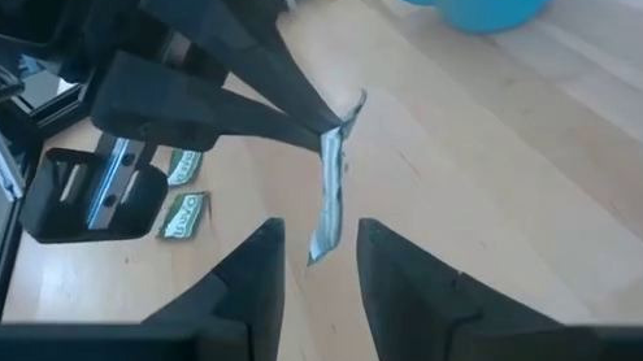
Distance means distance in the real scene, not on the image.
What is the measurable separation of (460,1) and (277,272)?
1.180ft

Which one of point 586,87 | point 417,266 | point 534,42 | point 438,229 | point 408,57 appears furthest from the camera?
point 408,57

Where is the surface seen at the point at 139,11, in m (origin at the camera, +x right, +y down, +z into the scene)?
(-0.063, -0.058, 0.139)

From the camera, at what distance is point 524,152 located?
0.293 meters

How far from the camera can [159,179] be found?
19.4cm

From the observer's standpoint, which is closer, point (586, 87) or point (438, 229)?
point (438, 229)

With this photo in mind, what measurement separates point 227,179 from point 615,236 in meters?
0.281

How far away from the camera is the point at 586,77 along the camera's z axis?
1.032ft

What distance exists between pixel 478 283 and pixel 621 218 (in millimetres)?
225

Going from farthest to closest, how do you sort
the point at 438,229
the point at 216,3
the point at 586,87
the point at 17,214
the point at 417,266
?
the point at 17,214
the point at 586,87
the point at 438,229
the point at 216,3
the point at 417,266

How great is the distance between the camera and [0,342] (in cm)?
3.2

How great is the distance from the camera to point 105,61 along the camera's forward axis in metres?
0.141

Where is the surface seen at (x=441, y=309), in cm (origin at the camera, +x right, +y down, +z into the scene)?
(1.8, 1.9, 6.5)

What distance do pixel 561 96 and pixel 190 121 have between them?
0.274 meters

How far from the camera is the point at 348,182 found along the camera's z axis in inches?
12.90

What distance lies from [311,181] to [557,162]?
17.1 centimetres

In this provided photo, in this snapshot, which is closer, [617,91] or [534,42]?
[617,91]

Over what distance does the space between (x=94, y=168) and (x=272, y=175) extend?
0.653 ft

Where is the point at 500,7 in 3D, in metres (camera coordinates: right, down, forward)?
(0.148, -0.144, 0.359)

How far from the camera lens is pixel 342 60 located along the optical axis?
1.418 feet

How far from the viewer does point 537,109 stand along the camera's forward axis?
0.311 meters

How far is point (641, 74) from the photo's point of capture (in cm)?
30.1

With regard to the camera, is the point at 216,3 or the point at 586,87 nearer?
the point at 216,3
